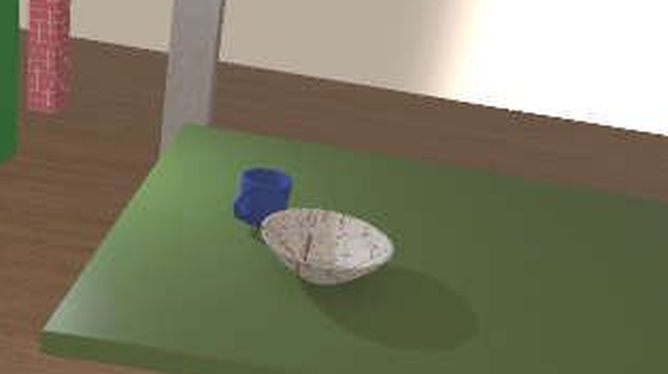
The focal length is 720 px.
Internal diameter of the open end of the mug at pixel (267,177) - 6.9 cm
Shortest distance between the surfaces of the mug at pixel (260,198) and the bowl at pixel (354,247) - 4.6 cm
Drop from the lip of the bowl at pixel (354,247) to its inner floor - 5.1 cm
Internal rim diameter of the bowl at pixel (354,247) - 17.0 cm
